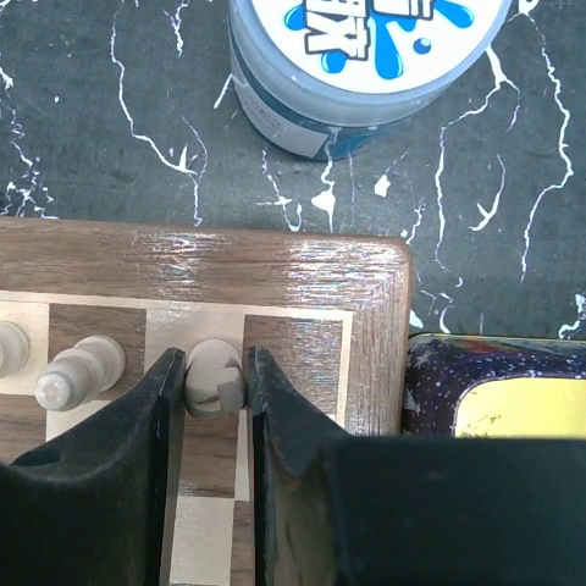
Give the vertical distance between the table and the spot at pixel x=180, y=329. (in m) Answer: About 0.025 meters.
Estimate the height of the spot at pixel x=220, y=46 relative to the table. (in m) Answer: About 0.000 meters.
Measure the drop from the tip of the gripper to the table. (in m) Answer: About 0.042 meters.
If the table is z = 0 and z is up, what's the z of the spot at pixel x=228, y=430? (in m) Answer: About 0.025 meters.
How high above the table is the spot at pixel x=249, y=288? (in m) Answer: About 0.025 meters.
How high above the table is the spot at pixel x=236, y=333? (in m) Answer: About 0.025 meters.
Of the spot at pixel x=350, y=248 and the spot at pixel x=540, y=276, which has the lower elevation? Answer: The spot at pixel x=540, y=276.
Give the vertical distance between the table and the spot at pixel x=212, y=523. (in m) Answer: About 0.025 meters.
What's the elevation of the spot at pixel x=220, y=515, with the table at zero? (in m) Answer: About 0.025 meters.
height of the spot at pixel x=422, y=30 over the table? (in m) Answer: About 0.070 meters.
